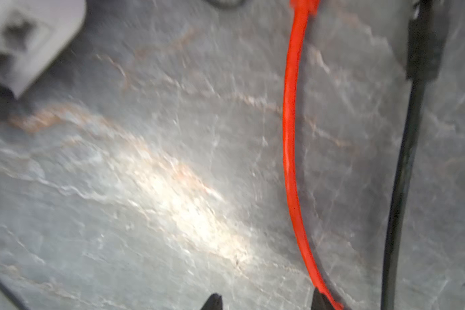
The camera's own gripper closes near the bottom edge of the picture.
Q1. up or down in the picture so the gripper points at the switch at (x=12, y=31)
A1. up

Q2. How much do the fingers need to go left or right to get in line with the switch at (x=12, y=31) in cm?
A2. left: 9.6 centimetres

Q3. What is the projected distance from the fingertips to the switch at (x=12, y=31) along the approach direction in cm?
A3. 4.0 centimetres

